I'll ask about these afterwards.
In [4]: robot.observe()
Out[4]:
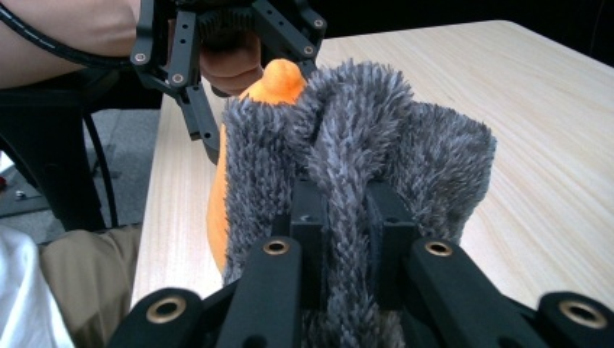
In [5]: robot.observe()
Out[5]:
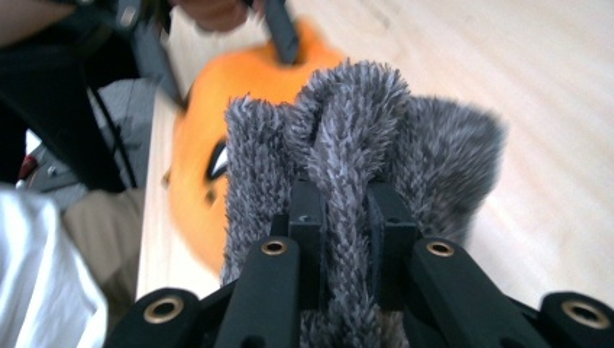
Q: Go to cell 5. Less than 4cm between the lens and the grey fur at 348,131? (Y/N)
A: N.
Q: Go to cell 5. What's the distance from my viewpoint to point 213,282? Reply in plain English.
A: The distance from the camera to point 213,282 is 18.9cm.
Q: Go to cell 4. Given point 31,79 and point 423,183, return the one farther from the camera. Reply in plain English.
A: Measured from the camera, the farther of point 31,79 and point 423,183 is point 31,79.
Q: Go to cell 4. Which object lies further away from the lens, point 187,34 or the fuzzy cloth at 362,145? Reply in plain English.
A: In terms of distance to the camera, between point 187,34 and the fuzzy cloth at 362,145 the larger belongs to point 187,34.
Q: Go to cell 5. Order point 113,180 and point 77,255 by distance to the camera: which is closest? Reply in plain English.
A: Depth-wise, of point 113,180 and point 77,255, the nearer is point 77,255.
